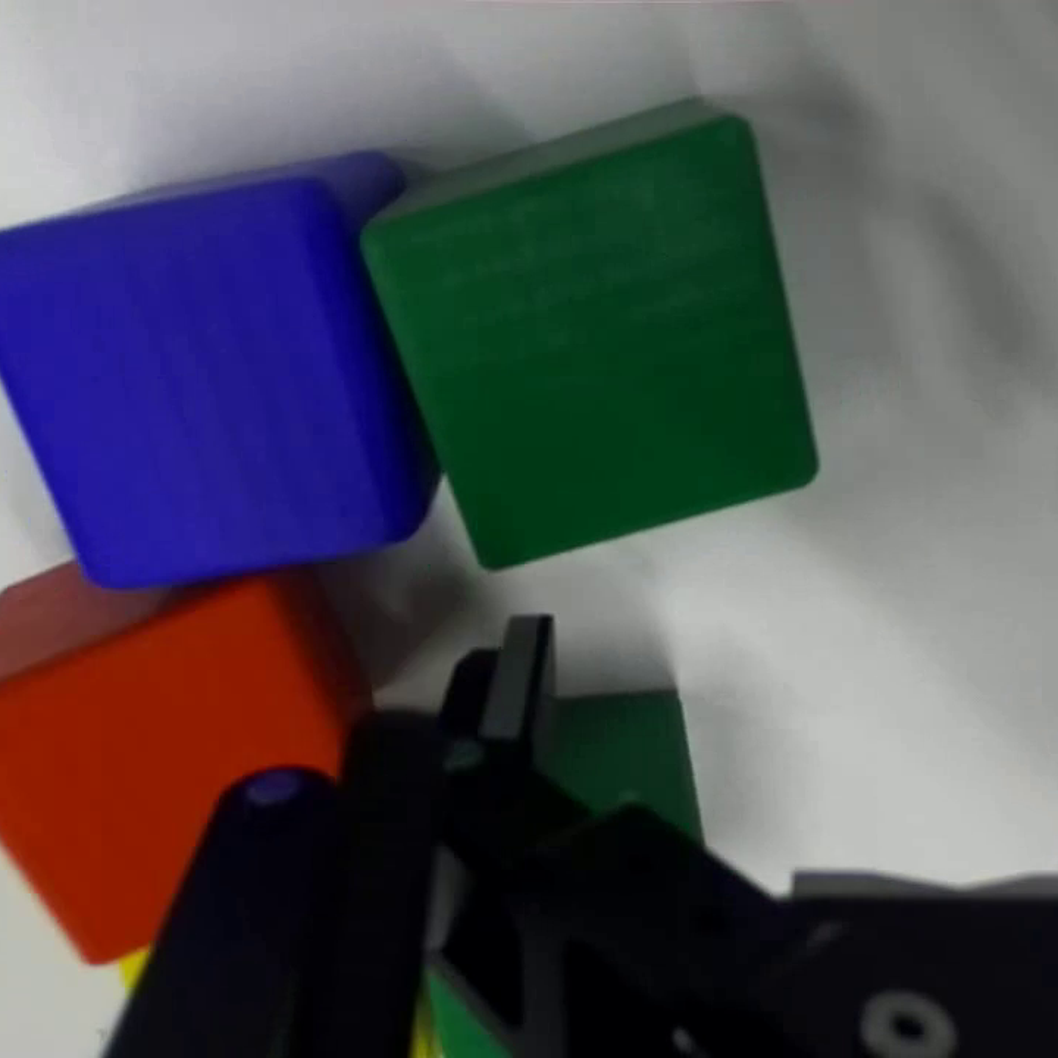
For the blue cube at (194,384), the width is 5.0 cm.
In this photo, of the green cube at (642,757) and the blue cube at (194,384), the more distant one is the green cube.
